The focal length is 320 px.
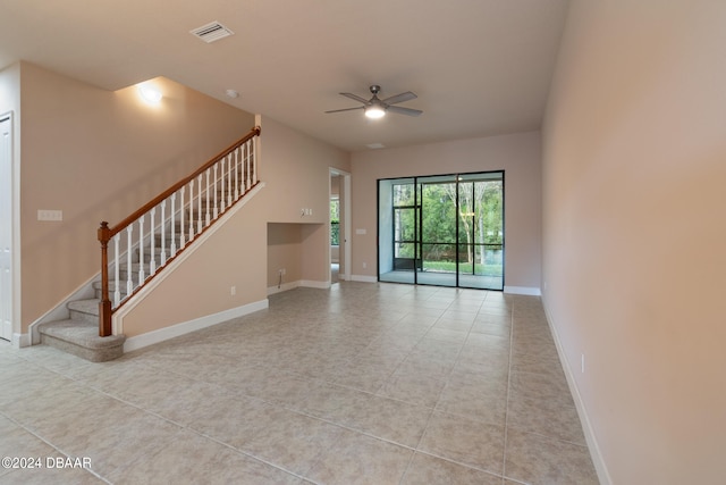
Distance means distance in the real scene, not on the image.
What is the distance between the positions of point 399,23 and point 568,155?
6.17 feet

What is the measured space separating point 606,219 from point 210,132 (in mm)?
5949

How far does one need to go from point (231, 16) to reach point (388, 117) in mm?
2917

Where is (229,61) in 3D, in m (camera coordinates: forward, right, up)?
(3.54, -1.46, 1.98)

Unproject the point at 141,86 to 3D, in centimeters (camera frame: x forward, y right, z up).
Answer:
(458, -314, 220)

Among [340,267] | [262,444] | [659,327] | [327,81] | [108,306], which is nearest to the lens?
[659,327]

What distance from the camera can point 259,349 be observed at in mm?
3439

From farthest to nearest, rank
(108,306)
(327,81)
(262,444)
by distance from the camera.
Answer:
1. (327,81)
2. (108,306)
3. (262,444)

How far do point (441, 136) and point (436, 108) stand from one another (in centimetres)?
163

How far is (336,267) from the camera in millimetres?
10383

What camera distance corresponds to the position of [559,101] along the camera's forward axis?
3.30 meters

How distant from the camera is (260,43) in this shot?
126 inches

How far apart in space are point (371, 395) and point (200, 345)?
213 cm

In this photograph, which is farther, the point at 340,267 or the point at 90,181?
the point at 340,267

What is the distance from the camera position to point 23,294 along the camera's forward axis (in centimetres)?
349

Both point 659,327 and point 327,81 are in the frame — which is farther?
point 327,81

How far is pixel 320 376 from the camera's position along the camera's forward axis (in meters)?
2.80

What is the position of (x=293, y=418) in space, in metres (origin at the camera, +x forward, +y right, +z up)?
(2.18, -0.47, -1.19)

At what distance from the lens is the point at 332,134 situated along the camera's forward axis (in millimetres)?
6258

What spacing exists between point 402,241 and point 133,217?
5467 millimetres

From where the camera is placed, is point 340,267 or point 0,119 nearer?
point 0,119

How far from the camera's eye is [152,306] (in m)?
3.61

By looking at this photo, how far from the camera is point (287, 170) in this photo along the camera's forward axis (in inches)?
225
